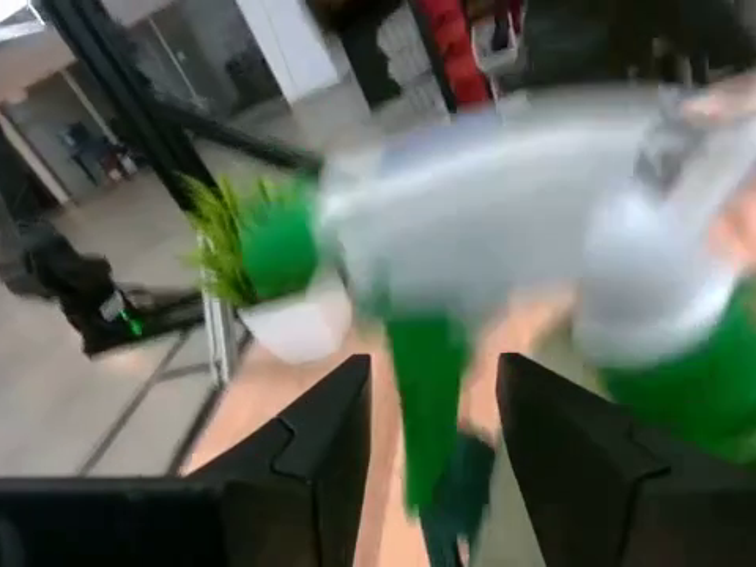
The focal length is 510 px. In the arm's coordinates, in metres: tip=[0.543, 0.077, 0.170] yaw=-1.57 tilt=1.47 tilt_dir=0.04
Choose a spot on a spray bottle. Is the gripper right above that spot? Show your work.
Spray bottle: pixel (575, 172)
Spot straight below the gripper: (432, 374)
Offset right in the image ≈ 0.038 m
Offset up in the image ≈ -0.003 m
Image right, in the arm's axes = (cos(yaw), sin(yaw)) = (cos(-1.57), sin(-1.57)) = (0.001, -1.000)
Image up, in the arm's axes = (-sin(yaw), cos(yaw)) = (1.000, 0.001)
Move = offset right * image right + offset up * image up = 0.038 * (0.001, -1.000) + (-0.003) * (1.000, 0.001) = (-0.003, -0.038) m
New position = tip + move = (0.543, 0.077) + (-0.003, -0.038) = (0.540, 0.039) m
Distance to move = sqrt((-0.003)^2 + (-0.038)^2) = 0.038 m
Lined up (within 0.02 m)? 0.038 >= 0.02, so no
